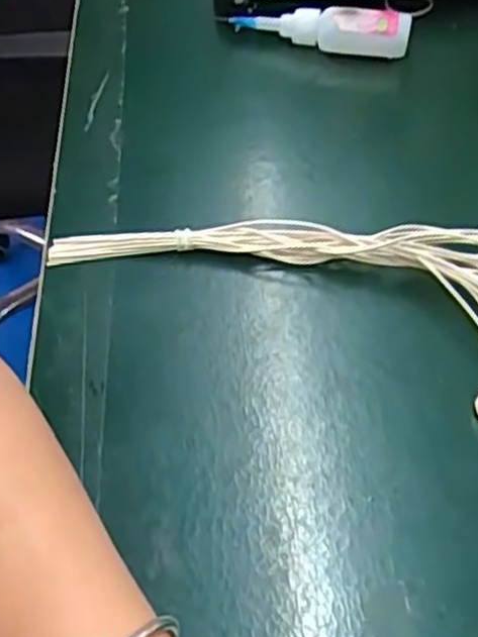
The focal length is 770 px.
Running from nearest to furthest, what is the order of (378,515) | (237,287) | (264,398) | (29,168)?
(378,515) < (264,398) < (237,287) < (29,168)

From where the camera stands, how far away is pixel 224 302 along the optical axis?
0.39 m

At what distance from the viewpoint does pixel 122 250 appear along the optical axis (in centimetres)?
40.9

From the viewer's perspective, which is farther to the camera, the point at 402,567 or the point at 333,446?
the point at 333,446

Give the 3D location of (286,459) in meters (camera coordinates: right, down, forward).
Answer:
(0.020, 0.061, 0.328)

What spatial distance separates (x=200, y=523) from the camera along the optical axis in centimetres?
30.9

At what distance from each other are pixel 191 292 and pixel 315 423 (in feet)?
0.33

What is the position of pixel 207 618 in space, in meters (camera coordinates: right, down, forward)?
(-0.012, 0.113, 0.282)

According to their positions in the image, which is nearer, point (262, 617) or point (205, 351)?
point (262, 617)

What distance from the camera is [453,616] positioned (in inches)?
11.11

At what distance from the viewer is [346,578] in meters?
0.29

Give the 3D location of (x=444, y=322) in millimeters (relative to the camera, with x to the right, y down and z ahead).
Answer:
(98, 3, 375)

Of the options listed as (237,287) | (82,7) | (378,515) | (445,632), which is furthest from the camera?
(82,7)

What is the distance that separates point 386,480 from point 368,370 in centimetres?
5.9

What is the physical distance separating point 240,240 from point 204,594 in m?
0.19

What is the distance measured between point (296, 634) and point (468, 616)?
6.4 centimetres

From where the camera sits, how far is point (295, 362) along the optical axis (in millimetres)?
361

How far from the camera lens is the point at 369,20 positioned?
0.51 m

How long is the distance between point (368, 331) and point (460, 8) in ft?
0.97

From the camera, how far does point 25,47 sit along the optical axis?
0.70 meters

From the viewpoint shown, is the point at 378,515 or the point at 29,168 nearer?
the point at 378,515

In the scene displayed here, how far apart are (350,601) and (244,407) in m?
0.10

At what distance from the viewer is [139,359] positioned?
1.197 feet
